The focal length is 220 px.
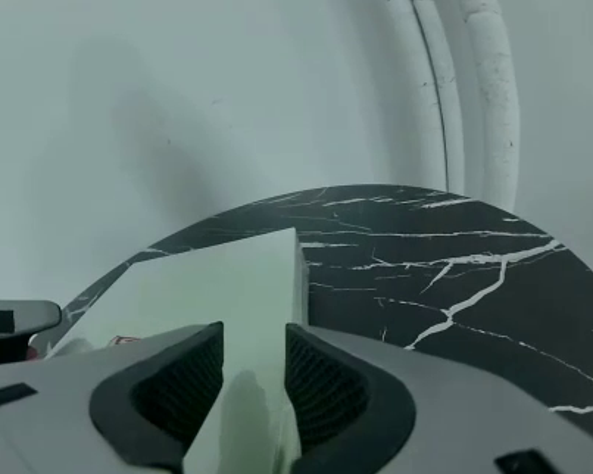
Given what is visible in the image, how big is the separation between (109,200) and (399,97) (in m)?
0.814

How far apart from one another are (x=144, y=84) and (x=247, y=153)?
325 mm

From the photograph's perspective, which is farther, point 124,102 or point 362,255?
point 124,102

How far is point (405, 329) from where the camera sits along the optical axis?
16.5 cm

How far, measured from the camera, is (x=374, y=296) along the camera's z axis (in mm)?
203

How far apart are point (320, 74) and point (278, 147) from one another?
290 millimetres

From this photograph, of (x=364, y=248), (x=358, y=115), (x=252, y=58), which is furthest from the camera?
(x=358, y=115)

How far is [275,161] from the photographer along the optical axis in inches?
24.46

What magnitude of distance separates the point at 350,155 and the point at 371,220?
513 millimetres

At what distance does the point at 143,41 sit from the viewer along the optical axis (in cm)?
34.4

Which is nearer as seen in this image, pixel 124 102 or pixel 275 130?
pixel 124 102

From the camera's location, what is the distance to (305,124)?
0.635 metres

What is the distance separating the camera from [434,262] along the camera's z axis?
213 millimetres

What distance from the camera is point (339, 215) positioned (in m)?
0.364

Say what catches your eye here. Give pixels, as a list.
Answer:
- sheet (212,281)

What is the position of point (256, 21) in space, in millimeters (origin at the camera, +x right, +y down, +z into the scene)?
(-87, -614, 464)

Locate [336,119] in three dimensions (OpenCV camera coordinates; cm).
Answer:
(14.2, -38.4, 68.7)

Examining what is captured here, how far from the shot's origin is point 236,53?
47.1cm
